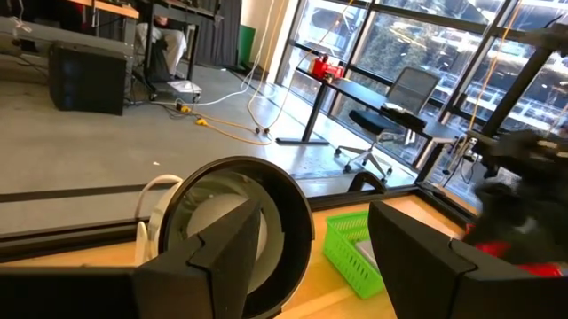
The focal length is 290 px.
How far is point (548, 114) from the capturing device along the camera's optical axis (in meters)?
2.576

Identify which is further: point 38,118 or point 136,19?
point 136,19

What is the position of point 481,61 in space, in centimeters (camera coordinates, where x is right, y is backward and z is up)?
(200.3, -292.3, 103.8)

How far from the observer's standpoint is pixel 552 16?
8.226 ft

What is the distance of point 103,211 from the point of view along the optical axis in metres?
1.449

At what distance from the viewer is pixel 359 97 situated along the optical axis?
2266mm

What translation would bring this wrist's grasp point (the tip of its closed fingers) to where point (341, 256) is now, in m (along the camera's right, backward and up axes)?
(0.064, -0.280, -0.109)

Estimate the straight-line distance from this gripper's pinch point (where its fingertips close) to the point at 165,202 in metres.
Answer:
0.103

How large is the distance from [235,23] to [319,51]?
1.498 meters

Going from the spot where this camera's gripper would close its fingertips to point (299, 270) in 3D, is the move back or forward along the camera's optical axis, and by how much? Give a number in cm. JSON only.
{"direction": "forward", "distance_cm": 10.2}

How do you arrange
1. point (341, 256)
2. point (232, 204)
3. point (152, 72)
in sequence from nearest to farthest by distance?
point (232, 204) < point (341, 256) < point (152, 72)

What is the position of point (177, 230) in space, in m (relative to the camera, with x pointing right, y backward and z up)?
(-0.075, -0.197, -0.047)

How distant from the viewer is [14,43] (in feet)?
7.506

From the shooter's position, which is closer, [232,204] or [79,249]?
[232,204]

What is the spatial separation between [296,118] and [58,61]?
8.267 ft

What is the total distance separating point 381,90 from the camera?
12.079 ft

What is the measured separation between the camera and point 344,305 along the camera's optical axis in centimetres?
35.4

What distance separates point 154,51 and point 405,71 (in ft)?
8.709

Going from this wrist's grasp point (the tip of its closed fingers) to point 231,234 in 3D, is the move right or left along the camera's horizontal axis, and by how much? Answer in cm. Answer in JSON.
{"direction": "left", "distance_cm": 2.5}

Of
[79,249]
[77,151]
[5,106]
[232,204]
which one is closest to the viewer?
[232,204]

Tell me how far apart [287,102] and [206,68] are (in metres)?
1.534

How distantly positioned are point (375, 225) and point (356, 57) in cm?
425.6

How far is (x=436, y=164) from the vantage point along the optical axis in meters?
2.023

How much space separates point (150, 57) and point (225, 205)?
3.313 metres

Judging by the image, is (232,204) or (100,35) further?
(100,35)

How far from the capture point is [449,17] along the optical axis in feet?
10.125

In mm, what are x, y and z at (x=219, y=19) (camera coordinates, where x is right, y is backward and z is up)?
(-669, -2852, 1433)
